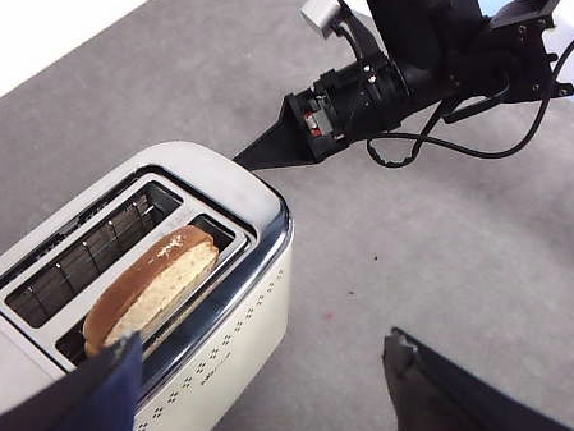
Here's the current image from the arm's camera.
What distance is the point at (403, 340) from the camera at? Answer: 12.0 cm
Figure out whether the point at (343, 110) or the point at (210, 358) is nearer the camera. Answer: The point at (210, 358)
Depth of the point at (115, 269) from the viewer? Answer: 40.2 cm
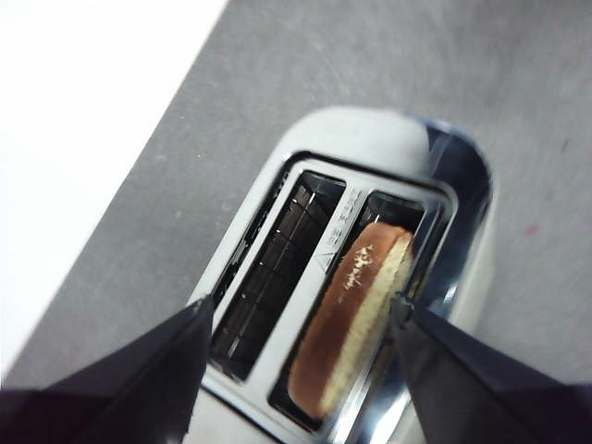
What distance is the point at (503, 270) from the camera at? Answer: 38.7 cm
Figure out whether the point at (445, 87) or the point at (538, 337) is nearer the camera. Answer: The point at (538, 337)
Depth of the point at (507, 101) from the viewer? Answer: 45.0 cm
